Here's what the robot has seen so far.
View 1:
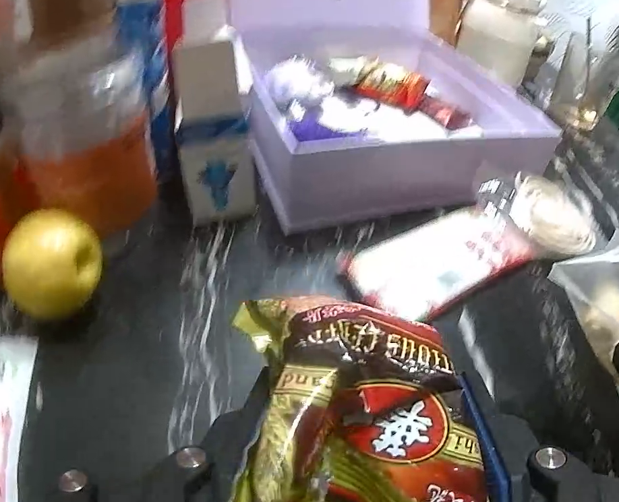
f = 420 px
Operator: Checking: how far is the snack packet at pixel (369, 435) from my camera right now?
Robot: Roughly 3.1 in.
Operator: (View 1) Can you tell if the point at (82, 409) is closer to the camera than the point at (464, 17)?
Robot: Yes.
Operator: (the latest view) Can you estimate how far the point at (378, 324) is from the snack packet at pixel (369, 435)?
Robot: 1.1 in or so.
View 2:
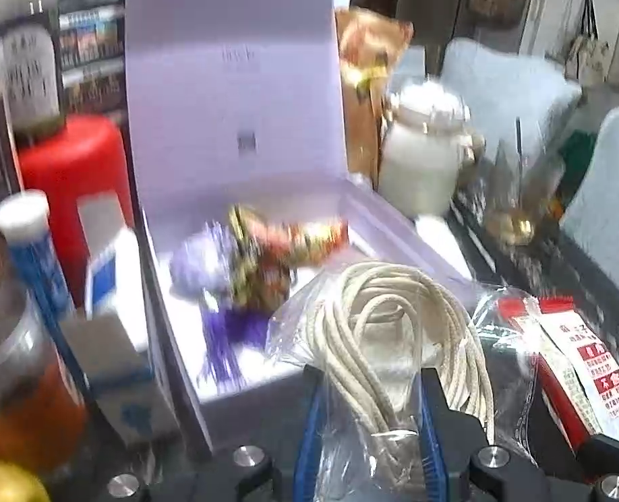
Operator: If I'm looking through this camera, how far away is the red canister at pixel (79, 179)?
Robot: Its depth is about 9.7 in.
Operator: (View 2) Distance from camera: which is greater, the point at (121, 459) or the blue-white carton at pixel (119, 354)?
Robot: I'd go with the point at (121, 459).
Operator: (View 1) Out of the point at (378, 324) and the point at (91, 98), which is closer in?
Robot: That's the point at (378, 324).
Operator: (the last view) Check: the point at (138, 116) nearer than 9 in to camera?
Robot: No.
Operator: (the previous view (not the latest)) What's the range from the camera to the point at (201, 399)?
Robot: 7.0 in from the camera.
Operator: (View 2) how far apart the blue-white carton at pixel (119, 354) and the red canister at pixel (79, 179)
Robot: 5.1 in or so.
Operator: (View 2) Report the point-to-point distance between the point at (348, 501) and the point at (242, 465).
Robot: Straight line: 7.1 in.
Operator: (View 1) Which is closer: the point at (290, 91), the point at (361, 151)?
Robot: The point at (361, 151) is closest.
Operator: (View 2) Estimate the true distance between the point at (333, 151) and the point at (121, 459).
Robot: I'd say 13.9 in.
